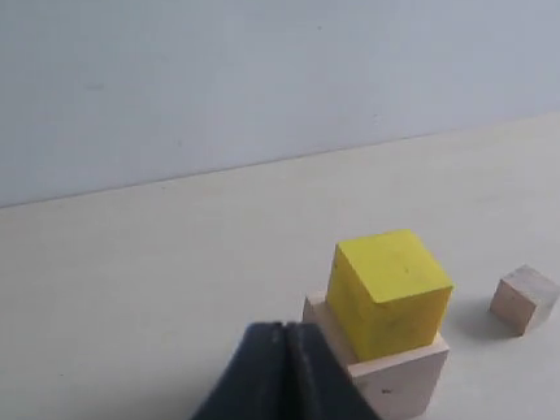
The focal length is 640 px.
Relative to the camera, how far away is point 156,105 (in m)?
0.653

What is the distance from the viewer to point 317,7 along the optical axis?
25.63 inches

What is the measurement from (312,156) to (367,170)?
2.71 inches

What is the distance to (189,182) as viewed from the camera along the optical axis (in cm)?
71.8

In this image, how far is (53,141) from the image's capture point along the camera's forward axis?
63.4 cm

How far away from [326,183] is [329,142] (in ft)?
0.218

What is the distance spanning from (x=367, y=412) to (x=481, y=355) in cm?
51.1

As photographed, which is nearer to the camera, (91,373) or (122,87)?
(91,373)

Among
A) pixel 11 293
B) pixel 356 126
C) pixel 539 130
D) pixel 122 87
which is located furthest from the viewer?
pixel 539 130

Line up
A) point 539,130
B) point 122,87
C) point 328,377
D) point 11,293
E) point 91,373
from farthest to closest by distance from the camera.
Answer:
point 539,130 > point 122,87 > point 11,293 > point 91,373 > point 328,377

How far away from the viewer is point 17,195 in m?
0.659

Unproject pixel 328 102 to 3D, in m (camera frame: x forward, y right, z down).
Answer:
(0.737, 0.056, -0.125)

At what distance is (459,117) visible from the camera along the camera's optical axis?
0.839 meters

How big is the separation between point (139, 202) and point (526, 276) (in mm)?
394

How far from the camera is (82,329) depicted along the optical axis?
547mm

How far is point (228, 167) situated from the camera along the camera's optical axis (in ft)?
2.431

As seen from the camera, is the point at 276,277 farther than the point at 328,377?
Yes

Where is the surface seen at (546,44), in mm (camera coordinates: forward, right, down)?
(814, 339, -210)

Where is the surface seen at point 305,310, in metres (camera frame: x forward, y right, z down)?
(0.493, 0.020, 0.077)

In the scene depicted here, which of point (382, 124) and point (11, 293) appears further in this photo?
point (382, 124)

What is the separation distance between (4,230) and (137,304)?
170mm

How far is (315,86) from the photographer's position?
71.6 cm

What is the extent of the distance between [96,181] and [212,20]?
0.212 m
